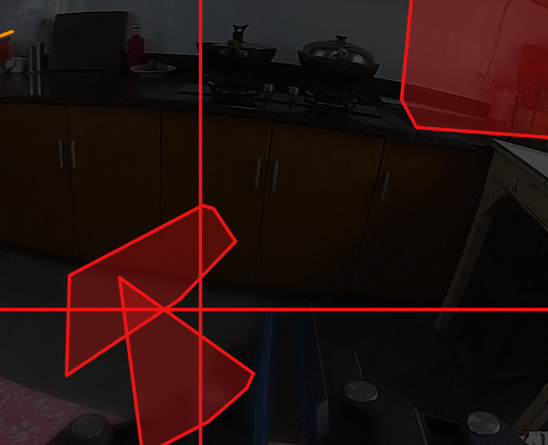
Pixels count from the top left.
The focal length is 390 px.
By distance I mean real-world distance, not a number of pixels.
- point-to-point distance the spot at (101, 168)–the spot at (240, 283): 71 cm
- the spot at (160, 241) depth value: 144 cm
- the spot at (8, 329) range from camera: 114 cm
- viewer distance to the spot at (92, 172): 131 cm
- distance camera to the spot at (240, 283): 158 cm
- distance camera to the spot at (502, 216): 120 cm
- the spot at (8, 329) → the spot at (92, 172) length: 66 cm
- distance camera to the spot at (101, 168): 131 cm
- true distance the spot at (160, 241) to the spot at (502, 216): 126 cm
